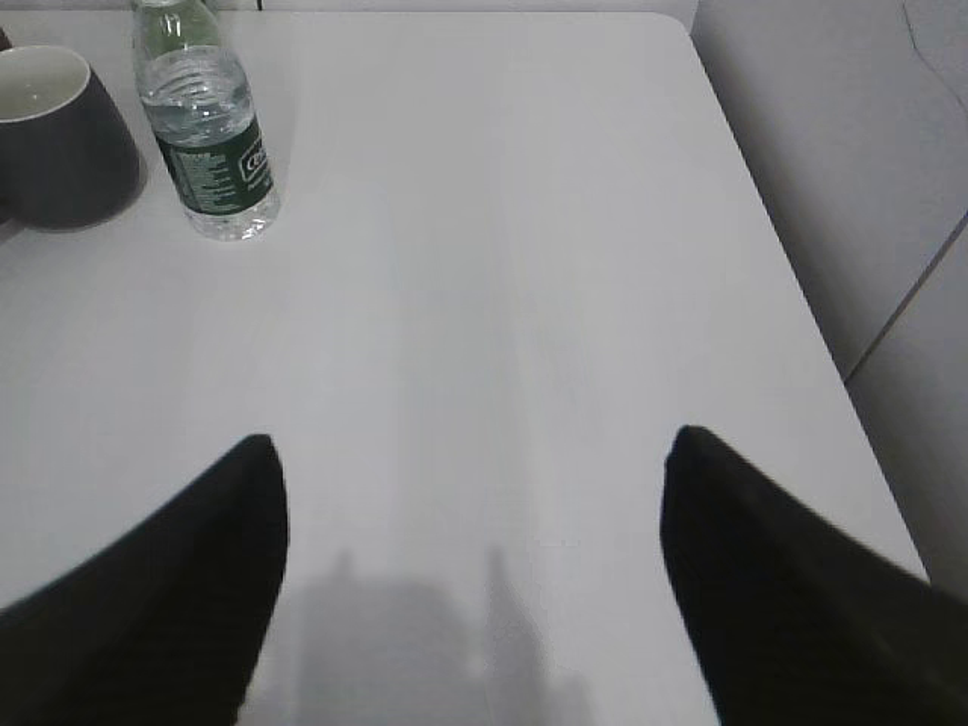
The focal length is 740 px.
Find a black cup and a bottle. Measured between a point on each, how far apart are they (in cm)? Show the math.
Black cup: at (68, 152), depth ~ 41.9 cm
Bottle: at (192, 83), depth ~ 39.0 cm
Gap in the image plane ~ 8.6 cm
Depth gap = 41.9 - 39.0 = 2.9 cm
Total distance = sqrt(gap in the image plane**2 + depth gap**2) = sqrt(8.6**2 + 2.9**2) = 9.1 cm
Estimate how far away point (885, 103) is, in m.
0.429
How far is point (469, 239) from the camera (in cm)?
47.8
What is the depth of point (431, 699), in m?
0.303
